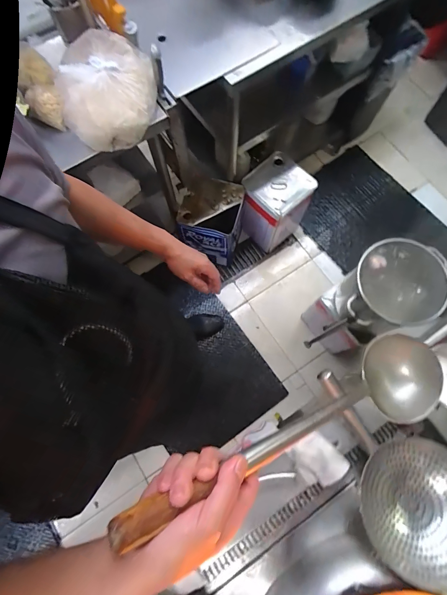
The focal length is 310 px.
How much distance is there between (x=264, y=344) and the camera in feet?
5.18

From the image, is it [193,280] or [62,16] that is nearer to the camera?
[193,280]

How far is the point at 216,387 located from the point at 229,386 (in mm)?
63

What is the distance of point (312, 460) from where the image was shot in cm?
62.5

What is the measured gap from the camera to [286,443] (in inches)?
14.96

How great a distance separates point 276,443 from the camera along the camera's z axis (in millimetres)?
374

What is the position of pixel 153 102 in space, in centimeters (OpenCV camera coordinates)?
(-18.0, -50.4, 80.6)

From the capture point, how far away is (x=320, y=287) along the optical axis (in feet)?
5.60

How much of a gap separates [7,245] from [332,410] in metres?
0.42

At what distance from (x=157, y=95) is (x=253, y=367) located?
118.4cm

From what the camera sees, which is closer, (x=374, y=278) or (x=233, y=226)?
(x=374, y=278)

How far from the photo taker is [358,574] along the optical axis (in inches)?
24.32

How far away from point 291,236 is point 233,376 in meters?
0.85

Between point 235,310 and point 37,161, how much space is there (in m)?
1.41

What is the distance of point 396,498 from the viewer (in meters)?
0.67

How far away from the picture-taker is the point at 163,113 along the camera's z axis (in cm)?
83.3

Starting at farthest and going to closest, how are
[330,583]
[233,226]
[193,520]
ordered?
[233,226] > [330,583] > [193,520]

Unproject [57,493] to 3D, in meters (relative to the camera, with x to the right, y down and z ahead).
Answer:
(-0.160, 0.189, 0.300)

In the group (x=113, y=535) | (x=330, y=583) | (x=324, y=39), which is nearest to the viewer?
(x=113, y=535)

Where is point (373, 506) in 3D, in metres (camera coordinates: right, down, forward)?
(0.316, 0.440, 0.653)

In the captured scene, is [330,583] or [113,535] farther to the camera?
[330,583]

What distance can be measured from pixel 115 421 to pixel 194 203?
1159 mm

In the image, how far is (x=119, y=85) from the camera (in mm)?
735
